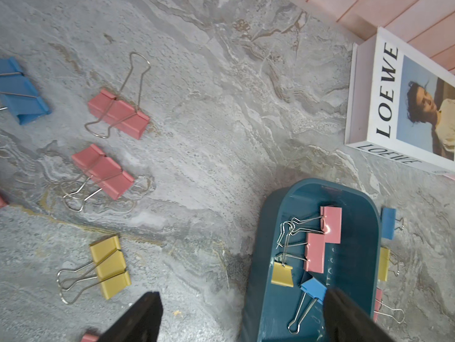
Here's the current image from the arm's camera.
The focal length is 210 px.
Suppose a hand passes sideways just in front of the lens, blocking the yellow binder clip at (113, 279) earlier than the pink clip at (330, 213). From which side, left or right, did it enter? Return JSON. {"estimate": "left"}
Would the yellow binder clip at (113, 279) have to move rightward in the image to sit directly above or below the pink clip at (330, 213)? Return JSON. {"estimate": "yes"}
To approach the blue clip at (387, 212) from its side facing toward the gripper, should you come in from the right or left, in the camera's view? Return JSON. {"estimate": "left"}
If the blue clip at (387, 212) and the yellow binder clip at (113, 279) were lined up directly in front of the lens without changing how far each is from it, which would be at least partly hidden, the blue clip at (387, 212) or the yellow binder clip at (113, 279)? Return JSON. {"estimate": "the blue clip"}
